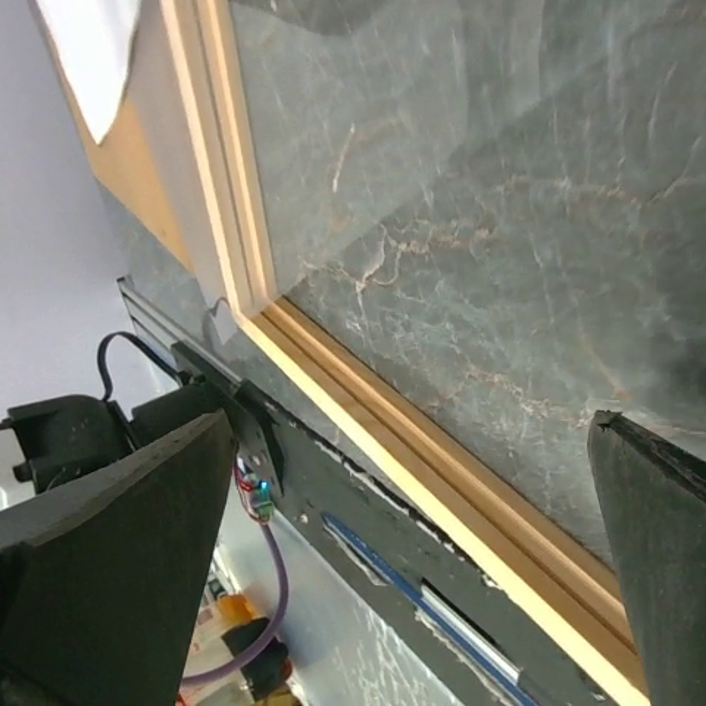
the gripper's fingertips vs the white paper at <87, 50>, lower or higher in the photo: Lower.
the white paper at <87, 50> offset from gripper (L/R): 23 centimetres left.
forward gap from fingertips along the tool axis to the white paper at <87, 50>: 36 centimetres.
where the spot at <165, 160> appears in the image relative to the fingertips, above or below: Above.
